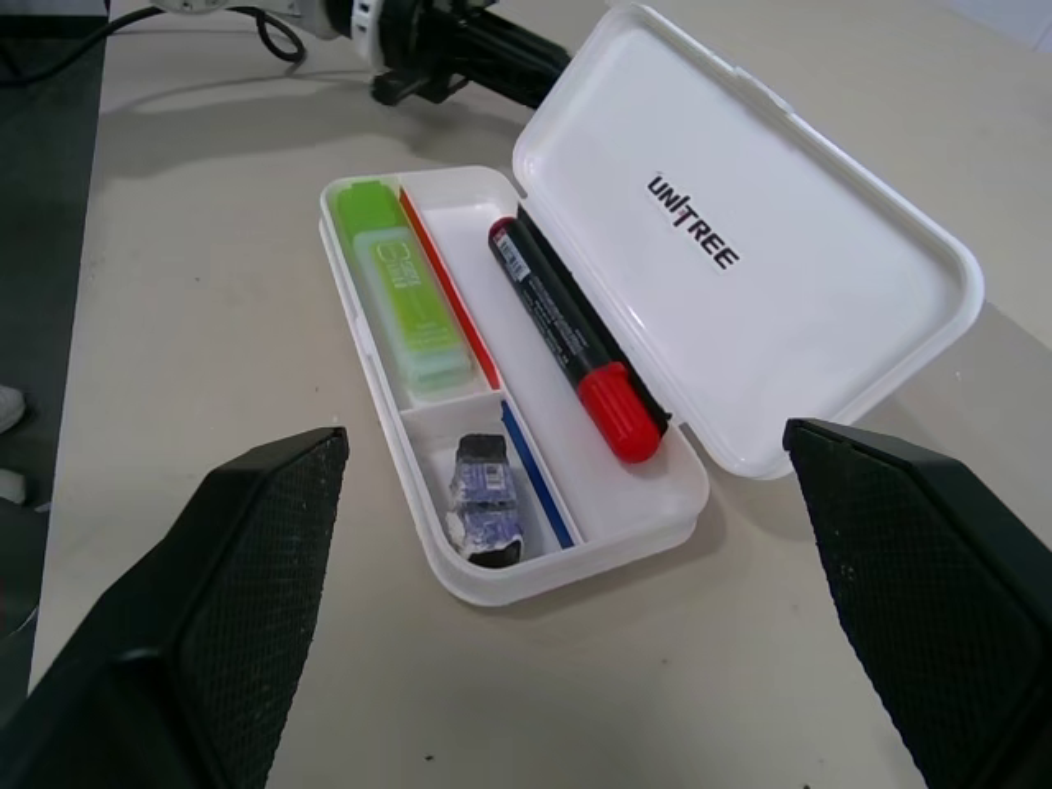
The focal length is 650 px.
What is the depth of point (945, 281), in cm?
17.0
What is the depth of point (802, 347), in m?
0.198
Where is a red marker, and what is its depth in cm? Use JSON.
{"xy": [574, 341], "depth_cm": 23.5}
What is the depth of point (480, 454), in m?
0.201
